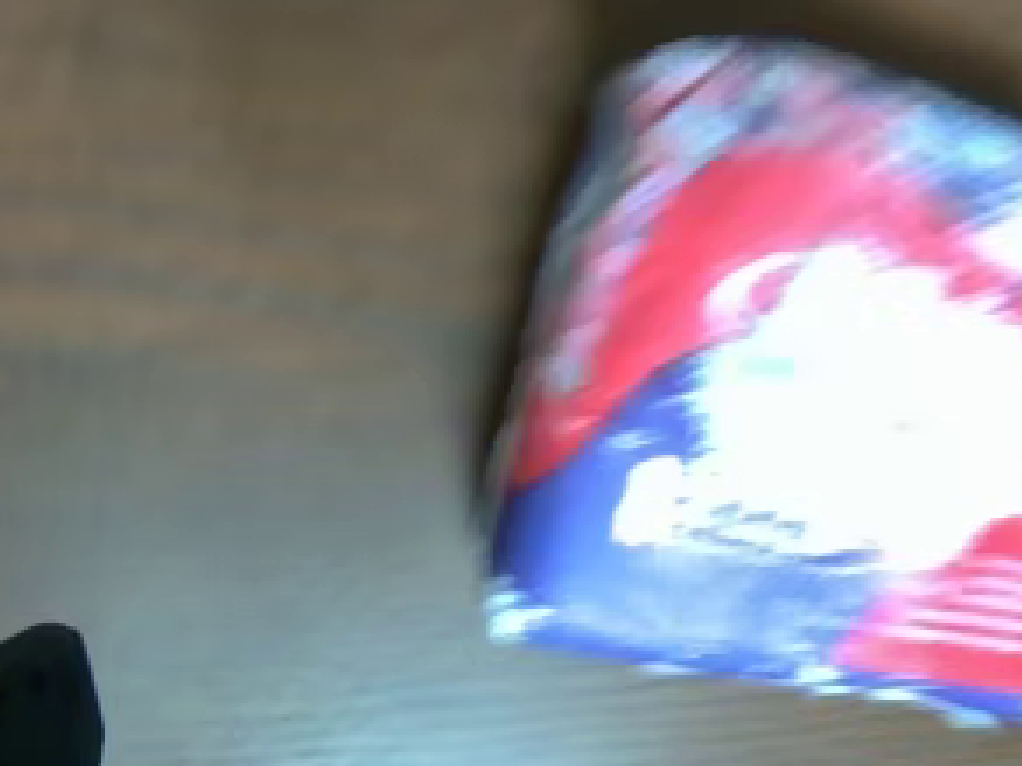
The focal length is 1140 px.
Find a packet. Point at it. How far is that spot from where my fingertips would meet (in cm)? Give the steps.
Where the fingertips would meet: pixel (625, 691), depth ≈ 9.5 cm
Packet: pixel (817, 442), depth ≈ 21.8 cm
Forward = object depth - fingertip depth = 21.8 - 9.5 = 12.3 cm
Right of the fingertips ≈ 3.5 cm
Down from the fingertips ≈ -0.5 cm
Straight-line distance = sqrt(forward^2 + right^2 + down^2) = sqrt(12.3^2 + 3.5^2 + (-0.5)^2) = 12.8 cm
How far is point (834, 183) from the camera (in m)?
0.217
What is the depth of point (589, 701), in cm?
27.1
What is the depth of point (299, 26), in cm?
24.9
